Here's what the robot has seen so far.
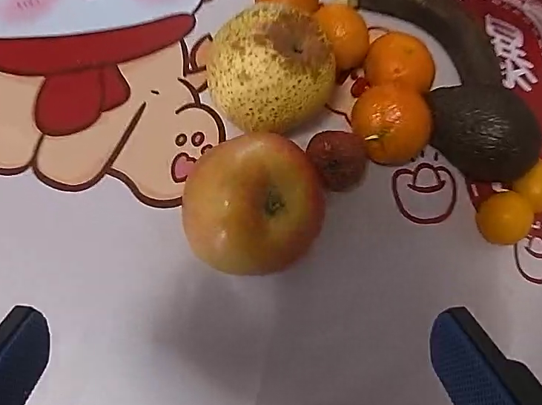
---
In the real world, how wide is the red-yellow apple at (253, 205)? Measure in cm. 6.3cm wide.
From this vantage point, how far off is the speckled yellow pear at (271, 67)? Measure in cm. 20.4cm, roughly.
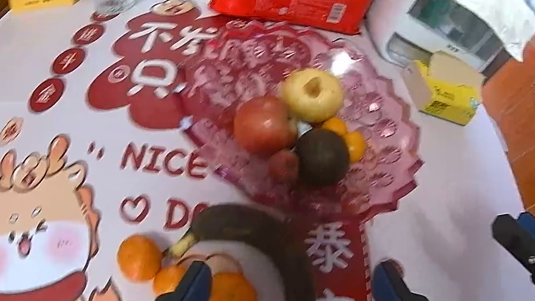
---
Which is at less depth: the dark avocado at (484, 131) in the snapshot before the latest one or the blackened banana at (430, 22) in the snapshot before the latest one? The dark avocado is the nearer one.
